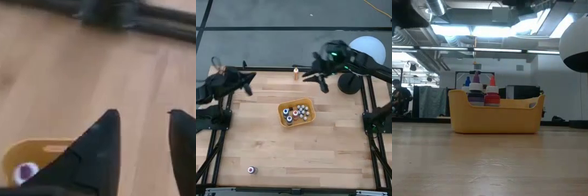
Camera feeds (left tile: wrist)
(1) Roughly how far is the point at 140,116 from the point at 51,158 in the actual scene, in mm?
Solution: Roughly 174 mm.
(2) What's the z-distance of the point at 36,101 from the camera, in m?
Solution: 0.534 m from the camera.
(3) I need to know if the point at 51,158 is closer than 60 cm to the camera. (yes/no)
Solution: yes
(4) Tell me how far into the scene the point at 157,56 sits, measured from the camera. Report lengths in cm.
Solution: Estimated at 60.6 cm.
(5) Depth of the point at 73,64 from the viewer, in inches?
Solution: 23.0 in.
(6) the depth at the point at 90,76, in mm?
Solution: 570 mm from the camera.
